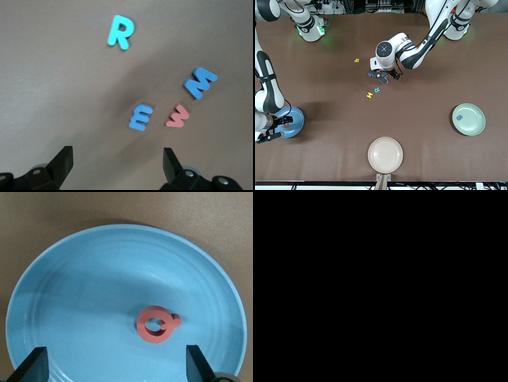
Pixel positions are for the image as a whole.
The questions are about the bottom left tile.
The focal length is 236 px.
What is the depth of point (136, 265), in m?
0.20
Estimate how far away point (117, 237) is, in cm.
18.1
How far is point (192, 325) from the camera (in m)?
0.21
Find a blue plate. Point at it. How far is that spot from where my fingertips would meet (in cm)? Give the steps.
Where the fingertips would meet: at (117, 349), depth ≈ 16.4 cm
Blue plate: at (89, 298), depth ≈ 20.3 cm
Forward = object depth - fingertip depth = 20.3 - 16.4 = 3.9 cm
Right of the fingertips ≈ -2.6 cm
Down from the fingertips ≈ -2.9 cm
Total distance = √(forward² + right² + down²) = √(3.9² + (-2.6)² + (-2.9)²) = 5.5 cm
